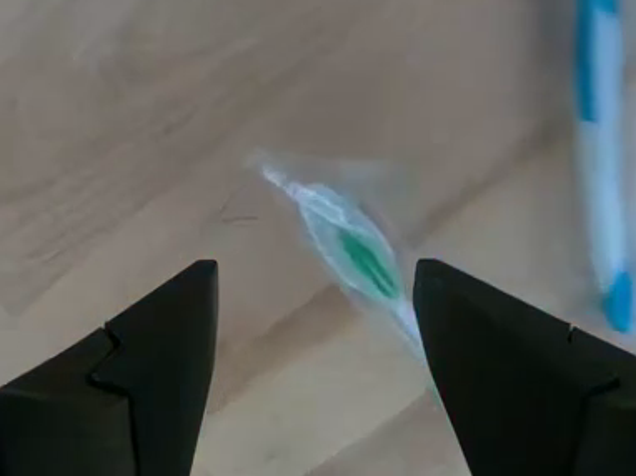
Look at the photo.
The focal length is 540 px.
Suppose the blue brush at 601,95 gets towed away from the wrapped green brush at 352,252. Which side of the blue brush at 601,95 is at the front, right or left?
right

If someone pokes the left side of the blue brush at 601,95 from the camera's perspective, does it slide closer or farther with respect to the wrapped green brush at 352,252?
farther

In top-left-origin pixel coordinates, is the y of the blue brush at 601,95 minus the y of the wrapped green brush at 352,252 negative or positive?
negative

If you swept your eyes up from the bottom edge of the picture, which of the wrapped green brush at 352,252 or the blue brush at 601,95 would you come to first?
the wrapped green brush

